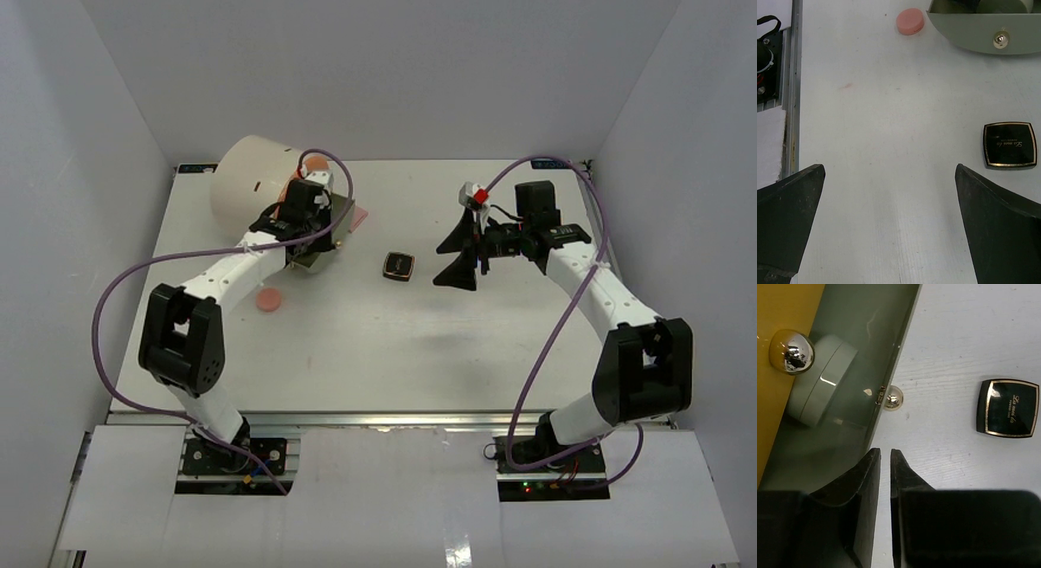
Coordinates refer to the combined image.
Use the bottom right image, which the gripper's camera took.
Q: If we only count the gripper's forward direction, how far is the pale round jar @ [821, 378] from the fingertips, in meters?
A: 0.053 m
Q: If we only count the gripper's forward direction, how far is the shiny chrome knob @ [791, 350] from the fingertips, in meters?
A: 0.021 m
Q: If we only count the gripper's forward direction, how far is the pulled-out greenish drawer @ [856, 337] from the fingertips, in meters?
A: 0.143 m
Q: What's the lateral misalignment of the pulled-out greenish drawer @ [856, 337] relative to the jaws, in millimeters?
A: 34 mm left
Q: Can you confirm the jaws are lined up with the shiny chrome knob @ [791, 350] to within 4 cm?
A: no
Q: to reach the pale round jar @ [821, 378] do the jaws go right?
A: no
